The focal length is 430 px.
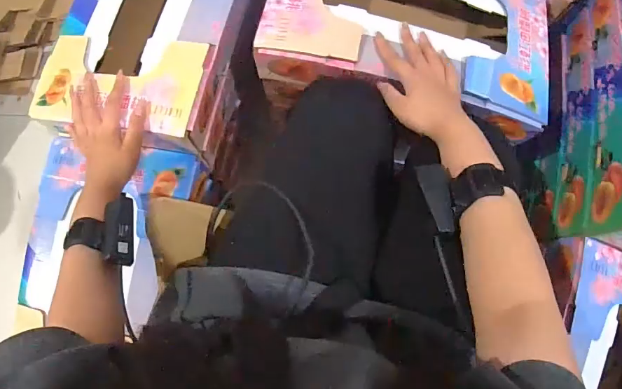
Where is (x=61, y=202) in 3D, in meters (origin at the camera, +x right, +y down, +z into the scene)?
(-0.370, -0.001, 0.566)

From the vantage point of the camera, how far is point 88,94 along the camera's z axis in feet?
1.626

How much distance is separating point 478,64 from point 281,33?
0.842ft

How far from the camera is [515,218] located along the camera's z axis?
0.364m

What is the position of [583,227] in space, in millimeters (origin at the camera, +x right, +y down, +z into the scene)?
(371, 27, 498)

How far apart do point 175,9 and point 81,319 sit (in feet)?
1.377

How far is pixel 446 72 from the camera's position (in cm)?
50.6

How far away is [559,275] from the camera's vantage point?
518mm

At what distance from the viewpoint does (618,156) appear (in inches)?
17.36

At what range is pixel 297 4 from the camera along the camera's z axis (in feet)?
1.739

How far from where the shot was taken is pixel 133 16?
2.002ft

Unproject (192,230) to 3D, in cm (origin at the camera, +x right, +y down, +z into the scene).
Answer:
(-14.1, 4.2, 50.0)

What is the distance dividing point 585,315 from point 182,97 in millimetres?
580

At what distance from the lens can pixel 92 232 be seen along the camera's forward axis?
1.366 ft

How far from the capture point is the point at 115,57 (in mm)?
601
